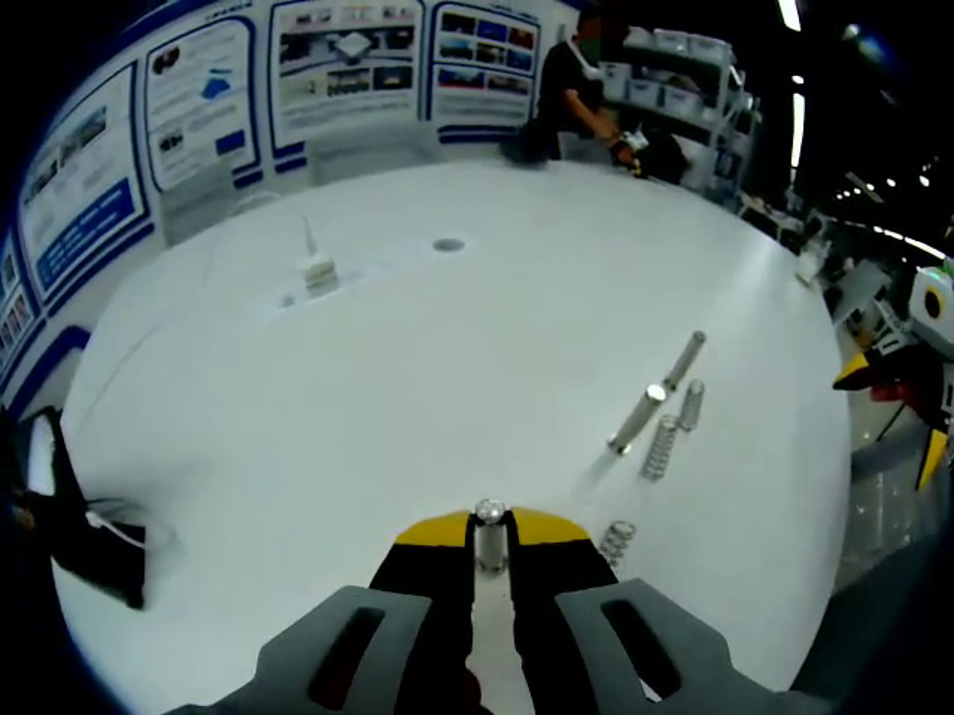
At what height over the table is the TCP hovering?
Around 5.2 centimetres.
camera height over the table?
Around 17.5 centimetres.
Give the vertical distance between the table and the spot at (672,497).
Around 0.0 centimetres.
